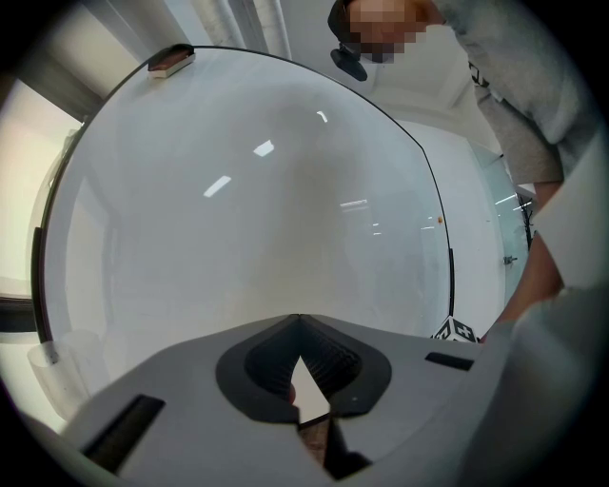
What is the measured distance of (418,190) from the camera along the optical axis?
420mm

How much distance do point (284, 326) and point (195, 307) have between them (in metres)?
0.131

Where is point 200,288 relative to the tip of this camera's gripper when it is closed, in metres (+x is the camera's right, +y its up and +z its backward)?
(-0.131, 0.001, -0.035)

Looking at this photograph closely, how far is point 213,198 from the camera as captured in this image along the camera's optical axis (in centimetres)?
15.9

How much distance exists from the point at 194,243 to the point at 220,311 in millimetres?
87

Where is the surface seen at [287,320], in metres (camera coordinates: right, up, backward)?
(-0.011, -0.053, -0.094)

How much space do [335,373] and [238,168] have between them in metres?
0.236

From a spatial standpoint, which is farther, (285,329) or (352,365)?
(285,329)

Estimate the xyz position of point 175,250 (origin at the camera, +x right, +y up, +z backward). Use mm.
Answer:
(-150, -7, -136)

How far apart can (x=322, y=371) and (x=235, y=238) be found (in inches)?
6.38

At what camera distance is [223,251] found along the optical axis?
0.161 m

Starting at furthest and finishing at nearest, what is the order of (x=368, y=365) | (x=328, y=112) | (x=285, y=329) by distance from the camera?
(x=328, y=112), (x=285, y=329), (x=368, y=365)

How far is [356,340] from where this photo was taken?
0.211 ft

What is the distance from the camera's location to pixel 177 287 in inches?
5.23

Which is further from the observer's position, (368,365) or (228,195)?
(228,195)

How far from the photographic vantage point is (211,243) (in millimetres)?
155

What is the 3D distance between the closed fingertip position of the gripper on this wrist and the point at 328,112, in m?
0.406

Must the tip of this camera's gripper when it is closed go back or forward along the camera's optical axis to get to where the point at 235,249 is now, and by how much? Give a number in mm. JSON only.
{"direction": "forward", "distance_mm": 57}

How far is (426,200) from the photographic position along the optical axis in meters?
0.448

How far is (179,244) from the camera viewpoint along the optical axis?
0.453 feet

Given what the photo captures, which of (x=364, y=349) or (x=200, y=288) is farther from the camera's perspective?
(x=200, y=288)

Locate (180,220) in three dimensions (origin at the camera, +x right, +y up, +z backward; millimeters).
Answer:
(-148, 29, -140)

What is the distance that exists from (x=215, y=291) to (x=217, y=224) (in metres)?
0.082

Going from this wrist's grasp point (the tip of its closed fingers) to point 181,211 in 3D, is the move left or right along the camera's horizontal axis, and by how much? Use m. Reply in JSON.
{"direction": "left", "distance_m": 0.156}

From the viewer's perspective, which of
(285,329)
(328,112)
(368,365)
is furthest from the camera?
(328,112)

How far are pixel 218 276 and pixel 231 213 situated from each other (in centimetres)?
7.9

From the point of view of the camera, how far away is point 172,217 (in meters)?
0.136
